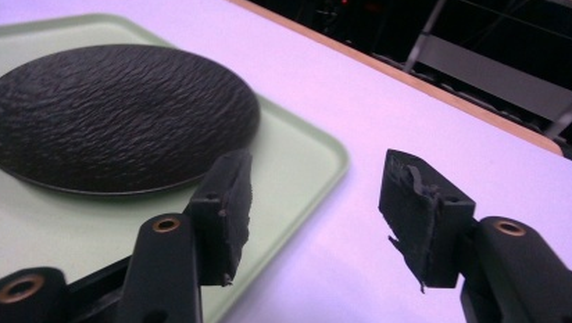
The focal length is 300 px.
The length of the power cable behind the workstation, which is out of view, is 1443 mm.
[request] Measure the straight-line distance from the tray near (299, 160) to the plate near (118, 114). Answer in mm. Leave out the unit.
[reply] 157
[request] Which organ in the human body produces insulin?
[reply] The pancreas
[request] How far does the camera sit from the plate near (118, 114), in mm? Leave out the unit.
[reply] 250
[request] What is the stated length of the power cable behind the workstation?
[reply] 1443 mm
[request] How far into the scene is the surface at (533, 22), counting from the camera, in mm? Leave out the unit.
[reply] 1447
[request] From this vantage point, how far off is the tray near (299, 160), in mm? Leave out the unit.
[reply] 272
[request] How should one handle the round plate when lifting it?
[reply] It should be grasped firmly by its rim and kept level.
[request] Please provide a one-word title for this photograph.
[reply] Tableware
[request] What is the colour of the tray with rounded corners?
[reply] The tray is pale green.
